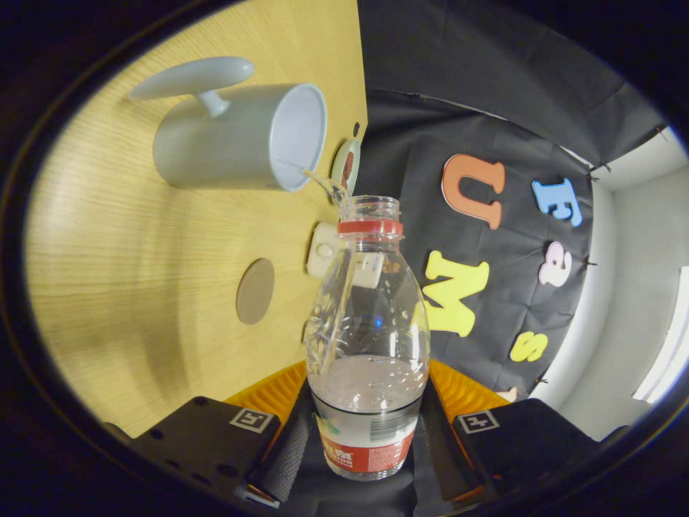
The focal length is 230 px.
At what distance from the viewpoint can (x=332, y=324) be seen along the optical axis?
9.5 centimetres

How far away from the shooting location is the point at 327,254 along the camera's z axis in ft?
1.521

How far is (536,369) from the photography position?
880 millimetres

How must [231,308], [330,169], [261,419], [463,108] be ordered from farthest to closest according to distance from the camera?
1. [463,108]
2. [330,169]
3. [231,308]
4. [261,419]

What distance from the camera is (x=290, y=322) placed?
465 millimetres

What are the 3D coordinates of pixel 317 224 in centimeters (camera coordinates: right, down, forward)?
(-5.9, -8.5, 50.7)

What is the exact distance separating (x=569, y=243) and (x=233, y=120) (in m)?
1.439

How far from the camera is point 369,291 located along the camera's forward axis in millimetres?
95

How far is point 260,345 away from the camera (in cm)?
33.1

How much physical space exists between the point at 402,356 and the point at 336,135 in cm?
52.2

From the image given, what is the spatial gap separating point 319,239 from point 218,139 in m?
0.382

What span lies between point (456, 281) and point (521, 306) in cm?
41.6

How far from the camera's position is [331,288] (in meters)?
0.102

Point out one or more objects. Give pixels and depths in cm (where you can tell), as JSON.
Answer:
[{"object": "flat round brown coaster", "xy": [255, 291], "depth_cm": 29.2}, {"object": "pale grey-green glazed ceramic cup", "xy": [235, 136], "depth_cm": 8.6}, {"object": "light wood-grain desk", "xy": [118, 287]}, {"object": "clear ribbed plastic bottle", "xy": [367, 337]}]

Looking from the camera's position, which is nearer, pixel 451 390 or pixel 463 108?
pixel 451 390

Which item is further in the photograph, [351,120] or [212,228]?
[351,120]

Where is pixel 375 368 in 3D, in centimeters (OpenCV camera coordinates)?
(1.2, 5.2, 8.7)

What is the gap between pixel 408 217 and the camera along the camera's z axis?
82.1 cm
